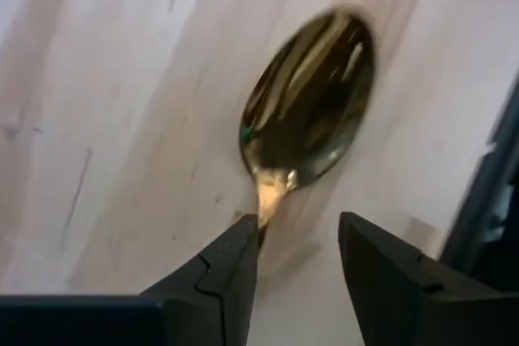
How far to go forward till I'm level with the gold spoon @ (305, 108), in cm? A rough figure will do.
~2 centimetres.
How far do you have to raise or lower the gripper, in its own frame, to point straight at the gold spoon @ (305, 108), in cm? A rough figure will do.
Up: 4 centimetres.
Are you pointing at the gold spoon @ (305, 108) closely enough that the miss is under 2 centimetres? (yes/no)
No.
